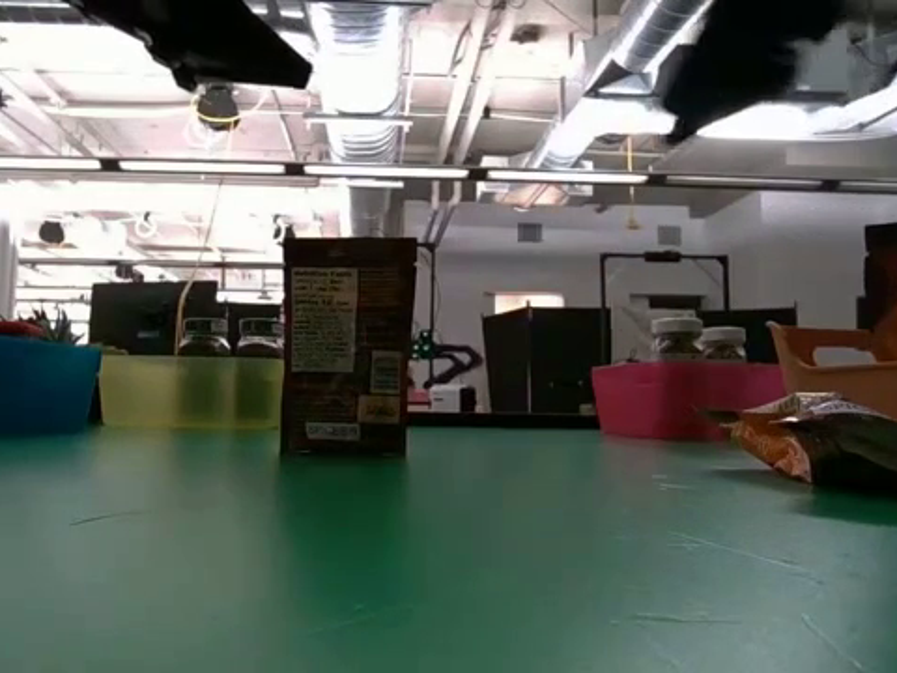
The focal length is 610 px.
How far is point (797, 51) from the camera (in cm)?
38.2
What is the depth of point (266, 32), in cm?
39.1
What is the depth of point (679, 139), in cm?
38.0
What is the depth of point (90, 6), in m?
0.376
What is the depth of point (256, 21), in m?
0.387
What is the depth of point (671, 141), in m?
0.382
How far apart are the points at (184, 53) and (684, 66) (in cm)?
31.4
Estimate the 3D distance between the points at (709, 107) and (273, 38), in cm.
27.7
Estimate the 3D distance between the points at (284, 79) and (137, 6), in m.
0.100
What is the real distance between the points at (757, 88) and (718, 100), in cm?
2.2
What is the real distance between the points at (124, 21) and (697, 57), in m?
0.336
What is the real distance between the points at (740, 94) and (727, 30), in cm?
7.1
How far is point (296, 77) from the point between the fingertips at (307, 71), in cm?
1.0
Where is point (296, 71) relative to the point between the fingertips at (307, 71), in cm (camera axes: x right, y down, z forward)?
-0.6, 0.5, -1.2
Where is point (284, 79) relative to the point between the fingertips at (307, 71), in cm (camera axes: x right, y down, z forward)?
-1.6, 0.3, 0.6
